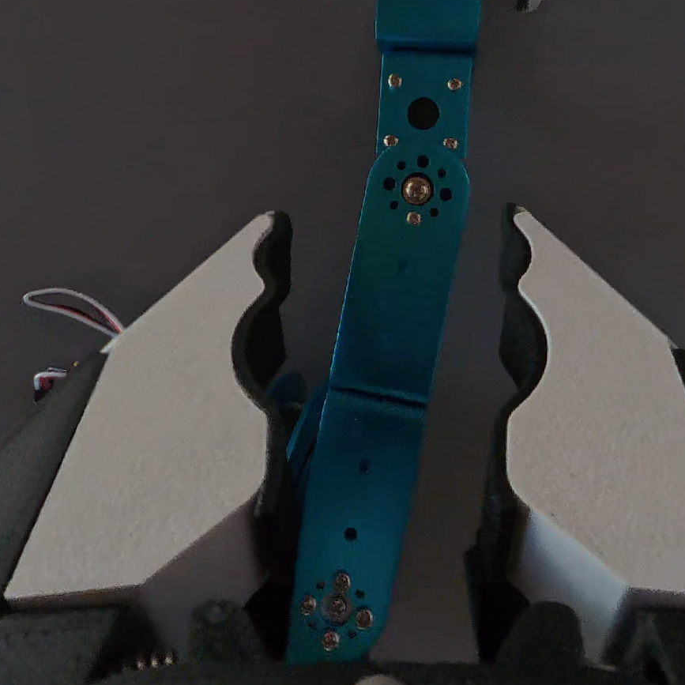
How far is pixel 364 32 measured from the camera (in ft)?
0.673

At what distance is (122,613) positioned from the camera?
0.068 m

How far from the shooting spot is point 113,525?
74 mm

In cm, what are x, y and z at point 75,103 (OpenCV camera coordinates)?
(-9.5, -8.8, 23.0)

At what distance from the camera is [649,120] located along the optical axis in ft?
0.644

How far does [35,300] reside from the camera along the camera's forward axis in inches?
9.94

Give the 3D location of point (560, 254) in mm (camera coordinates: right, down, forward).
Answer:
(40, -17, 110)

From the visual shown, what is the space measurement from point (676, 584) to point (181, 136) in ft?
0.691

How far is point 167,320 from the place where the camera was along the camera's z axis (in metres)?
0.102

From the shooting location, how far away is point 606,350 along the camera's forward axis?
9.0 cm

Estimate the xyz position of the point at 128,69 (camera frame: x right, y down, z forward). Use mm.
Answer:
(-75, -98, 223)

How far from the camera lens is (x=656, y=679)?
60 millimetres

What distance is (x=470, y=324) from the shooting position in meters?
0.226
